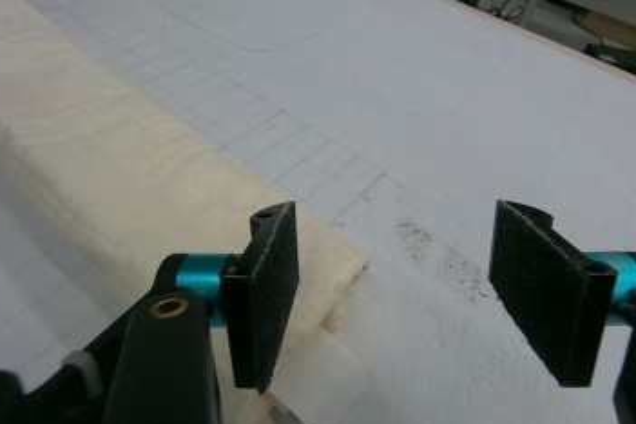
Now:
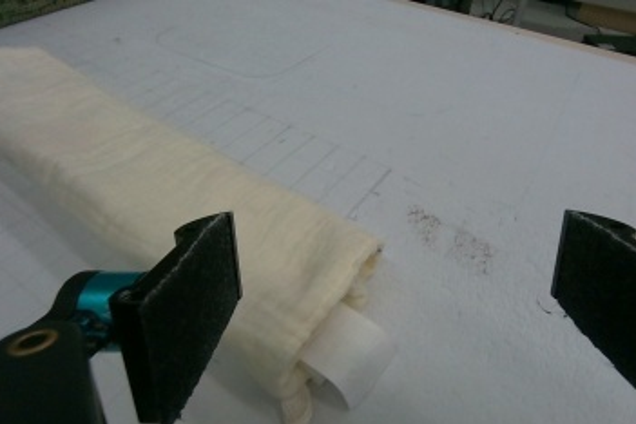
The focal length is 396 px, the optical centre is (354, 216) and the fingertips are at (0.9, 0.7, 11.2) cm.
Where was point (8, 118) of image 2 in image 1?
out of view
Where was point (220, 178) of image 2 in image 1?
[197, 165]
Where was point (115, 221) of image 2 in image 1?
[69, 206]
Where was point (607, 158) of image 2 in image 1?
[608, 186]
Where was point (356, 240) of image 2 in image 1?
[341, 256]
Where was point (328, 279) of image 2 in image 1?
[306, 303]
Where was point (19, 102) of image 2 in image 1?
out of view
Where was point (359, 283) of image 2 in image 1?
[339, 304]
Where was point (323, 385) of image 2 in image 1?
[287, 415]
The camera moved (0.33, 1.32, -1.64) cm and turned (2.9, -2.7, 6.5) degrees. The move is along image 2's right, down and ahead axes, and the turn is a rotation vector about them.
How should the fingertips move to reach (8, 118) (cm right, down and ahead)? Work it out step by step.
Same point in image 1: out of view, so can't triangulate
Depth by eye ≈ 21.7 cm
Right of the camera ≈ -19.2 cm
Down from the camera ≈ -5.4 cm
From the fingertips = (right, down, depth) - fingertips = (-19.2, -5.4, 21.7) - (0.9, 0.7, 11.2) = (-20.1, -6.1, 10.5) cm
Between the fingers? no
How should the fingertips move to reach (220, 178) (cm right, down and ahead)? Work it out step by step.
Same point in image 1: (197, 165)
Lens distortion: small
Without the rotation = (197, 165) rotated by (-2.9, 2.7, -6.5) degrees = (215, 203)
Shift in y = 203 - 178 = 25 px
Pixels from centre = 203 - 216 = -13 px
Depth = (focal length · move down - pixels from centre · move ahead) / shift = (396 · 1.32 - (-13) · (-1.64)) / 25 = (522.72 - 21.32) / 25 = 501.4 / 25 = 20.1 cm
Right of the camera = (x - centre x) · depth / focal length = (220 - 354) · 20.1 / 396 = -6.8 cm
Down from the camera = (y - centre y) · depth / focal length = (178 - 216) · 20.1 / 396 = -1.9 cm
From the fingertips = (right, down, depth) - fingertips = (-6.8, -1.9, 20.1) - (0.9, 0.7, 11.2) = (-7.7, -2.6, 8.9) cm
Between the fingers? no
